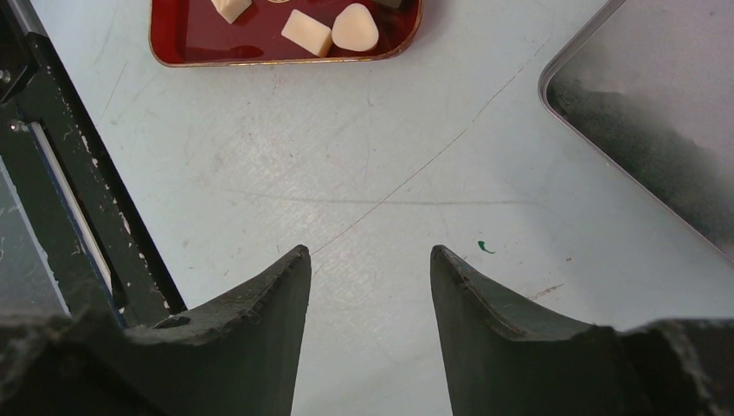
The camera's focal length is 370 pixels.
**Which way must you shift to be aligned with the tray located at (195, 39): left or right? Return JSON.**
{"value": "left"}

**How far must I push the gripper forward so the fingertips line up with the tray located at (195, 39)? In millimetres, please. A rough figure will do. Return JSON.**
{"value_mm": 243}

